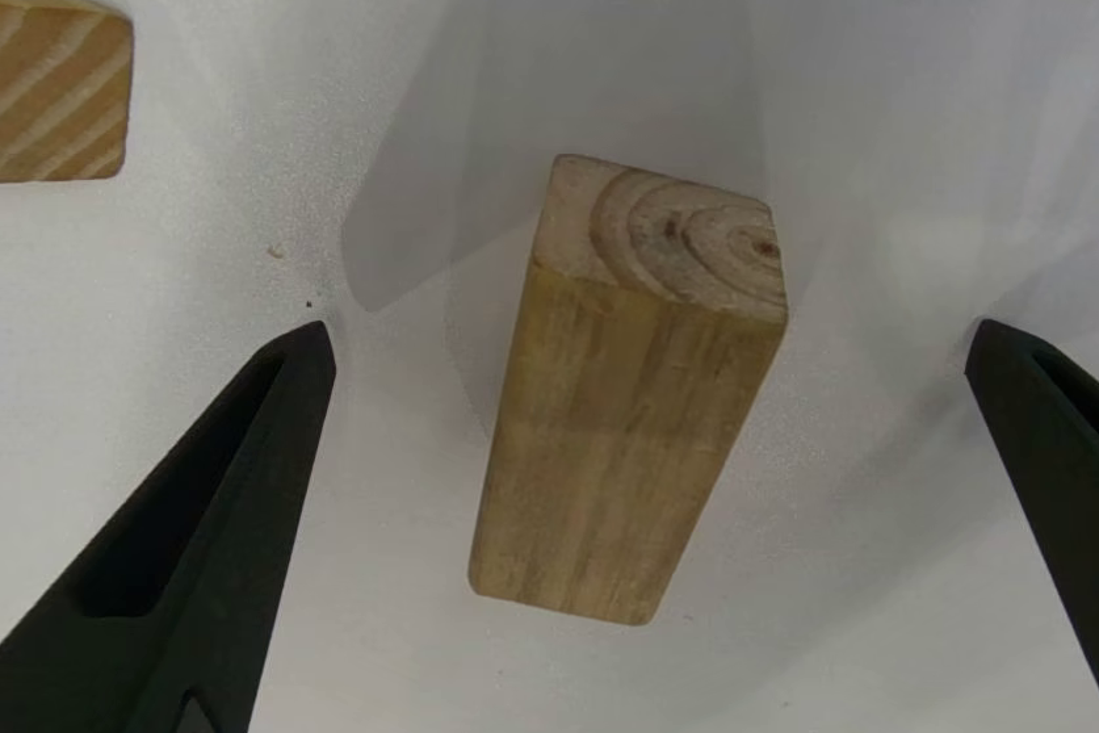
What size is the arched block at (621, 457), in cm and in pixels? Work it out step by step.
Physical size ≈ 6.5 cm
Edges: (587, 616), (682, 180)
Size in pixels = √((682 - 587)² + (616 - 180)²) = 446 px
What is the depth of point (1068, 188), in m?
0.113
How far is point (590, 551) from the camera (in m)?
0.119
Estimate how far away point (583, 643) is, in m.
0.190
